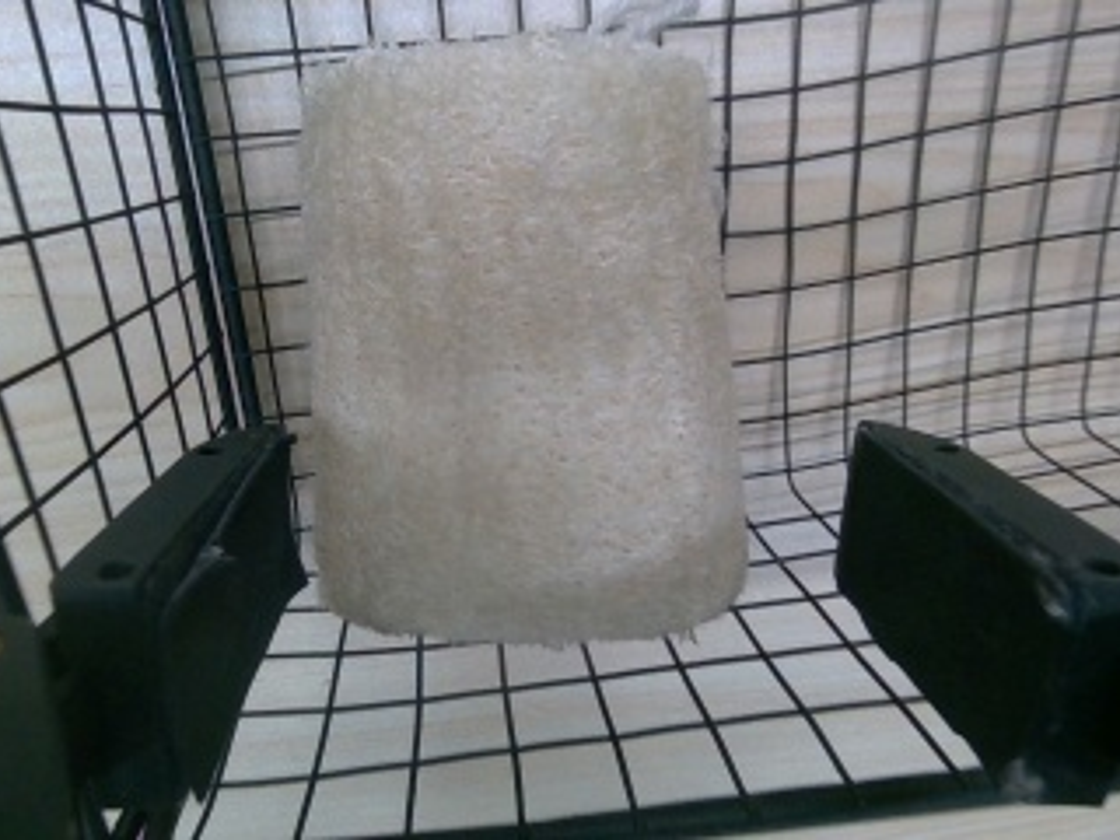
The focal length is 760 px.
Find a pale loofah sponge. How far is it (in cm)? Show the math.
Location: (533, 519)
Opposite edges: (314, 351), (723, 332)
Size in the image = sqrt((723 - 314)^2 + (351 - 332)^2) = 409 px
Physical size ≈ 5.1 cm
Depth = focal length * physical size / size in the image = 760 * 5.1 / 409 = 9.5 cm
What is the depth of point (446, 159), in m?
0.084
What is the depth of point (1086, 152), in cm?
14.8
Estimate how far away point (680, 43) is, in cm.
13.6
